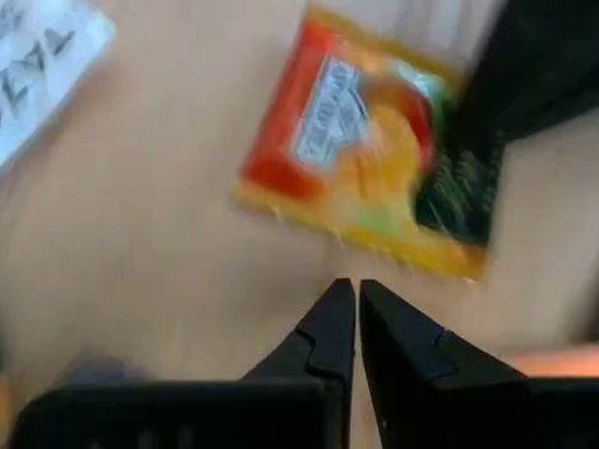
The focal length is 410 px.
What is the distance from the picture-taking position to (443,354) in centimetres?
6.4

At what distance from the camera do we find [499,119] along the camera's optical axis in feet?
0.356

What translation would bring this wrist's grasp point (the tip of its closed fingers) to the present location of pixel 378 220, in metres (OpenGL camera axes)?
(0.006, 0.020, -0.010)

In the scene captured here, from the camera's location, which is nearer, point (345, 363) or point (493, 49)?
point (345, 363)

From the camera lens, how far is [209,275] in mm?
112

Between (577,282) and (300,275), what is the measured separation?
0.090 m

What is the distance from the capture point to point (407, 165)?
0.396ft

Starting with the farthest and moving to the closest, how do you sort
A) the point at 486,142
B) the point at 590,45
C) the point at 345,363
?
the point at 486,142 > the point at 590,45 > the point at 345,363

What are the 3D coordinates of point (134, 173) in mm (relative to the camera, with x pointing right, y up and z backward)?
(-45, 14, -114)

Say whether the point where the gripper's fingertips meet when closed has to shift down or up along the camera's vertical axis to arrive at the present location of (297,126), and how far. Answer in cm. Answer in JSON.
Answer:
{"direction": "up", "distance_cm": 4.8}

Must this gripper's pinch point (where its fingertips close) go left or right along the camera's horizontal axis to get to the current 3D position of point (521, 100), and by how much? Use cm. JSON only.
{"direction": "right", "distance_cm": 4.1}

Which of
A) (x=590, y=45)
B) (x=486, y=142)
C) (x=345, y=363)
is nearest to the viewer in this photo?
(x=345, y=363)

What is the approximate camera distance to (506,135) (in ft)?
0.376

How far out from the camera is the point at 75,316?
0.349 ft

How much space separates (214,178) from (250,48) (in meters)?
0.043

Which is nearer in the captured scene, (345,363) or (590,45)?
(345,363)

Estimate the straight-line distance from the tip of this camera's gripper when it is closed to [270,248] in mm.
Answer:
29

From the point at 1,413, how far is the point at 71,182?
0.192 feet

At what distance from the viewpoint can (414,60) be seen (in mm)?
130

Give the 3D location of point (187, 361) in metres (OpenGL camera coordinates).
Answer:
(-0.029, -0.036, -0.108)

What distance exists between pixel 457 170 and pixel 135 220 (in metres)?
0.095

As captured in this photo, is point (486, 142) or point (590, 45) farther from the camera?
point (486, 142)

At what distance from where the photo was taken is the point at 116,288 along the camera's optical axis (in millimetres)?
109

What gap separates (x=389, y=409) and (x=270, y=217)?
6.1 cm

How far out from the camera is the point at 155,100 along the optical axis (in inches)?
4.65

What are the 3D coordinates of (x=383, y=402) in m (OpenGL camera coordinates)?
(0.017, -0.036, -0.080)

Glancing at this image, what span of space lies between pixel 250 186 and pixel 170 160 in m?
0.023
